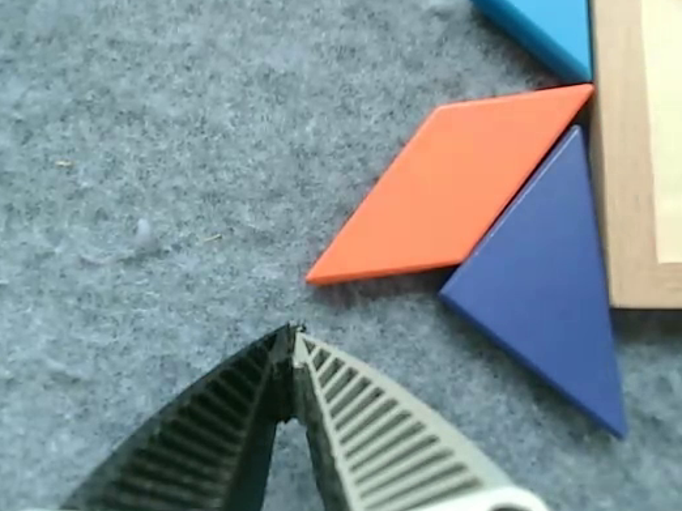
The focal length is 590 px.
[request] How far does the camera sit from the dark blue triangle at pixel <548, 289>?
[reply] About 0.123 metres from the camera.
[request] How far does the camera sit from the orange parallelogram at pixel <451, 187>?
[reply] About 0.127 metres from the camera.
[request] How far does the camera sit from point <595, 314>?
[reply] About 0.122 metres from the camera.
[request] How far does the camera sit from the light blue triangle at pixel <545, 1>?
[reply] About 0.130 metres from the camera.
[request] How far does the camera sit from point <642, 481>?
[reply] About 0.126 metres from the camera.
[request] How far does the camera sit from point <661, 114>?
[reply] About 0.129 metres from the camera.
